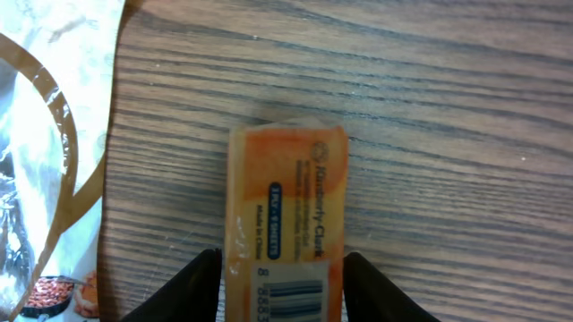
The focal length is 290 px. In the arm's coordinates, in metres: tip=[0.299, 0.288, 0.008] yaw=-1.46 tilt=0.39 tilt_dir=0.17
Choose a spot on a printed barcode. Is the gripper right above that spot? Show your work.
Printed barcode: at (296, 299)
Where the gripper would land: (283, 266)
Error right in the picture ≈ 0.005 m
Error up in the picture ≈ -0.001 m
Picture right, in the arm's axes = (cos(yaw), sin(yaw)) = (cos(-1.46), sin(-1.46)) = (0.111, -0.994)
Picture up, in the arm's axes = (-sin(yaw), cos(yaw)) = (0.994, 0.111)
Move = error right × picture right + error up × picture up = 0.005 × (0.111, -0.994) + (-0.001) × (0.994, 0.111) = (0.000, -0.005) m
Goal = tip + move = (0.299, 0.288) + (0.000, -0.005) = (0.299, 0.283) m
Distance to move = √(0.000² + (-0.005)²) = 0.005 m
Lined up (within 0.02 m)? 0.005 < 0.02, so yes
